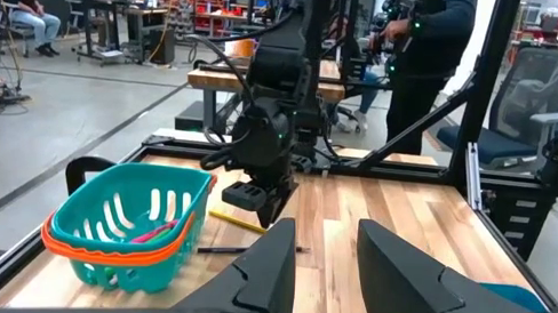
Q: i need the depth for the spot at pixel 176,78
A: 545 cm
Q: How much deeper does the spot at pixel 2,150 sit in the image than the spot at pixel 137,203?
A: 229 cm
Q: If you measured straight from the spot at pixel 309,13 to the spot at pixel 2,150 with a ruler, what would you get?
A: 322 cm
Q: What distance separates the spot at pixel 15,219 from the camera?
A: 210 cm
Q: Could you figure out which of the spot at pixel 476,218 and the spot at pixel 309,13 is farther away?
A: the spot at pixel 476,218
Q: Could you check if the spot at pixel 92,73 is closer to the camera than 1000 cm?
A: yes
